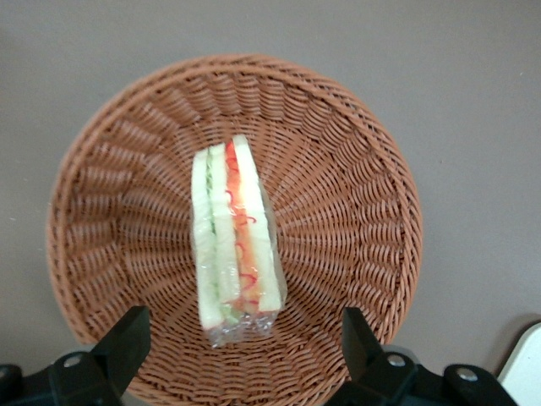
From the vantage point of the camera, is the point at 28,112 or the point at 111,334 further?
the point at 28,112

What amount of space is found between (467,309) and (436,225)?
0.092 m

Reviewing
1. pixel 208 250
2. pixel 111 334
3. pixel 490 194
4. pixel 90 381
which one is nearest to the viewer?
pixel 90 381

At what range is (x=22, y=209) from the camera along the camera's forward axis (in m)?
0.298

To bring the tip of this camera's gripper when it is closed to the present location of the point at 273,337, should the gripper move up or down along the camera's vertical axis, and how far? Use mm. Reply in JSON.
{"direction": "down", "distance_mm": 68}

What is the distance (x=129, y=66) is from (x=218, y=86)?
0.321 feet

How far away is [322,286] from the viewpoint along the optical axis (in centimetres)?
29.9

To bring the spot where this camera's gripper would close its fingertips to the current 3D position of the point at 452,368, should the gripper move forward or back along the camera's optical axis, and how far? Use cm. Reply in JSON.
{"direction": "back", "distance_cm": 6.4}

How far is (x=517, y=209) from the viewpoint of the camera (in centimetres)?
31.9

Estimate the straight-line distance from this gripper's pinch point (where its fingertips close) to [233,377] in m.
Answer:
0.160

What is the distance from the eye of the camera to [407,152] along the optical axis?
309 millimetres

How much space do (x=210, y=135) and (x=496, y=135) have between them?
0.887ft

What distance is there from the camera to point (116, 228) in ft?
0.953

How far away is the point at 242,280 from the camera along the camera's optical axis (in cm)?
18.7

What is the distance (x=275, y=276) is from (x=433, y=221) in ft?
0.648

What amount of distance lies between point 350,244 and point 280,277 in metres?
0.109

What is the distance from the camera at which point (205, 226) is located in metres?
0.192

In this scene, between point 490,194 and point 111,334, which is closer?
point 111,334

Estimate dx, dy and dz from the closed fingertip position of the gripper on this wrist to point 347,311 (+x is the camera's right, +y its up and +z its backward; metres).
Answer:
(0.044, 0.008, 0.023)

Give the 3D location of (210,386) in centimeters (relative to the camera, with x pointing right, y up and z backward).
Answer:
(-5.4, -15.4, -28.0)

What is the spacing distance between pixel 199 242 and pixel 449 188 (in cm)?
24.9

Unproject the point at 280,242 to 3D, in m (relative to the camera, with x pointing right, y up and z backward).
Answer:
(0.007, -0.031, -0.294)

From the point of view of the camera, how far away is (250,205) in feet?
0.650

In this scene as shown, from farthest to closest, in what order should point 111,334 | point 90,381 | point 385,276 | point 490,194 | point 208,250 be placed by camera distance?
point 490,194 → point 385,276 → point 208,250 → point 111,334 → point 90,381

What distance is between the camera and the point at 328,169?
0.294 meters

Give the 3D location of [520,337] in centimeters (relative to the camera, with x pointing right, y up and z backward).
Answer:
(25.1, -13.2, -33.0)

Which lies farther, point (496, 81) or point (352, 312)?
point (496, 81)
